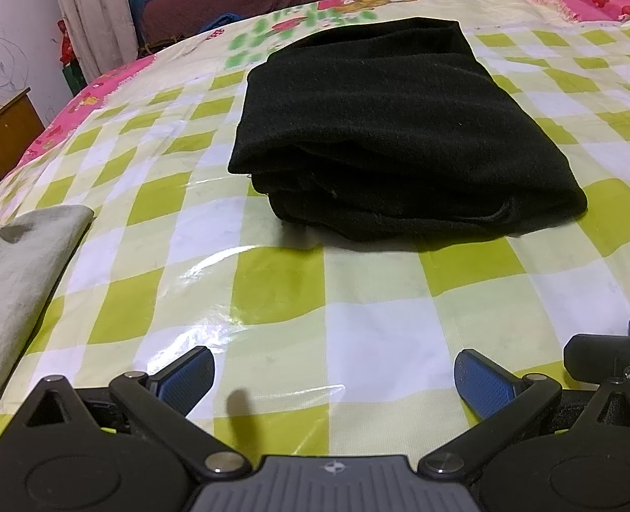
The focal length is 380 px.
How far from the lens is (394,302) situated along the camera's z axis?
0.176 meters

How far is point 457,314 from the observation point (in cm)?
16.3

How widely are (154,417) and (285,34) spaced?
843 mm

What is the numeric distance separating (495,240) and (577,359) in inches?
3.53

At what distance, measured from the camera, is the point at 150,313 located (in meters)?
0.208

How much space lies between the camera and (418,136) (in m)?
0.183

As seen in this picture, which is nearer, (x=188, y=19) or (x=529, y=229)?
(x=529, y=229)

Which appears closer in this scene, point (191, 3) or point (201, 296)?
point (201, 296)

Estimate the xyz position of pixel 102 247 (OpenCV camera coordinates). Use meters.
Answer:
(-0.170, -0.007, 0.268)

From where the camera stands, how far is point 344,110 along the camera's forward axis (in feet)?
0.643

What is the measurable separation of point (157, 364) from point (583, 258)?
0.233 metres

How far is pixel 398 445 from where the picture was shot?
0.129 metres

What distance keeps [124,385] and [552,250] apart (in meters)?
0.199

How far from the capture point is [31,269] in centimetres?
26.5

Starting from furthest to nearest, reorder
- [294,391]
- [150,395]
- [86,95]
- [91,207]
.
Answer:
[86,95], [91,207], [294,391], [150,395]

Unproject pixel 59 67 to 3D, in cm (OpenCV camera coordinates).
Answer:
(-176.4, -128.2, 190.9)

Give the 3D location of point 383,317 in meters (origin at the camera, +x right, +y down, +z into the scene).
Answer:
(0.031, 0.028, 0.171)

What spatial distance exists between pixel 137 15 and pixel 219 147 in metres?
2.446

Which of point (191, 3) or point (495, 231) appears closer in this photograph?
point (495, 231)

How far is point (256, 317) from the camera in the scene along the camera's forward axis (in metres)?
0.188

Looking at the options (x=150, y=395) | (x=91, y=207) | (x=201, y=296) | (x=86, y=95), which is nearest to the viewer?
(x=150, y=395)

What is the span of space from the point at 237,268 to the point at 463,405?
5.55 inches

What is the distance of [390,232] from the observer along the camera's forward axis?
196 millimetres
